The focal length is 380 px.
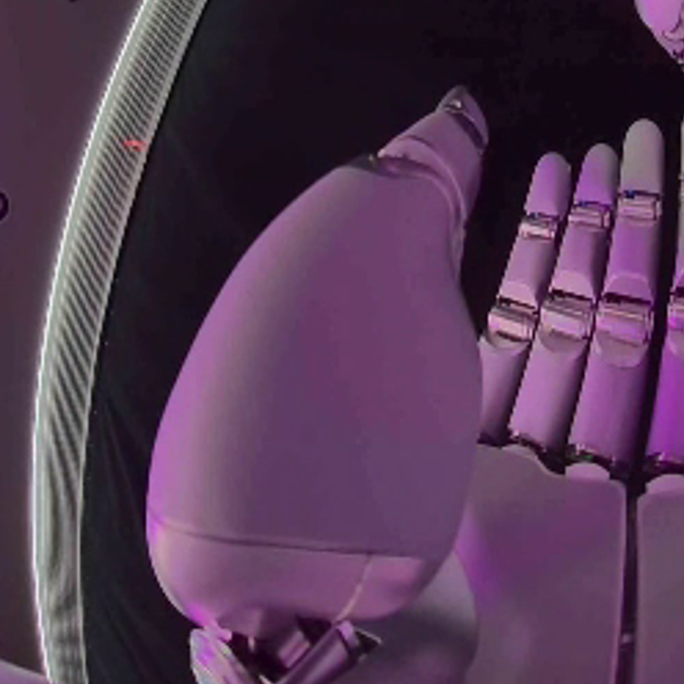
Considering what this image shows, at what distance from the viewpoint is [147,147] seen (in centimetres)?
119.5

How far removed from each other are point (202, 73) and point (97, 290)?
68.5 centimetres

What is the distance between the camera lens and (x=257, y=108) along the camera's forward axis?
0.916 metres

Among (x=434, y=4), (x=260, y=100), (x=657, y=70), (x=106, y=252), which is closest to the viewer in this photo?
(x=657, y=70)

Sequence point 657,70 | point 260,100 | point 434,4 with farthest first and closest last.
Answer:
1. point 260,100
2. point 434,4
3. point 657,70

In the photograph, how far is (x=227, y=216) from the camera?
91.9 cm

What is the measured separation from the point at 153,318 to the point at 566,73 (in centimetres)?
113.4

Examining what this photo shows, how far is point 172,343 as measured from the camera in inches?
38.67

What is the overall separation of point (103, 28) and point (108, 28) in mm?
22

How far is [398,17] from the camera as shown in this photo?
701 millimetres

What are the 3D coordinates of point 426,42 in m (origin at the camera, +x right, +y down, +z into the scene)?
(0.160, -0.493, 0.655)

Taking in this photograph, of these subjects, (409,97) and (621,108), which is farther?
(409,97)

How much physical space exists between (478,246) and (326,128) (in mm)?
419

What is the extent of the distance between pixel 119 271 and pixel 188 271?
0.425 m

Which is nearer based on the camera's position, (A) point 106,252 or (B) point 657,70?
(B) point 657,70

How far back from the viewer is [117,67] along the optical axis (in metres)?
1.054

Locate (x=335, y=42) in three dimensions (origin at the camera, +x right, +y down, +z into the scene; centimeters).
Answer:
(-3.9, -57.6, 79.6)

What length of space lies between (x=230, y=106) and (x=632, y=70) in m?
1.018

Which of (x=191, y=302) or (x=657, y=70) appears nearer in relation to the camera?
(x=657, y=70)

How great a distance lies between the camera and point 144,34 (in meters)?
1.089

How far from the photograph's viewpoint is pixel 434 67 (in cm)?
64.0

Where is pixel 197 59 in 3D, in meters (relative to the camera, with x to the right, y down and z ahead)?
(-0.564, -0.766, 1.155)

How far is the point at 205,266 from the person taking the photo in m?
0.941
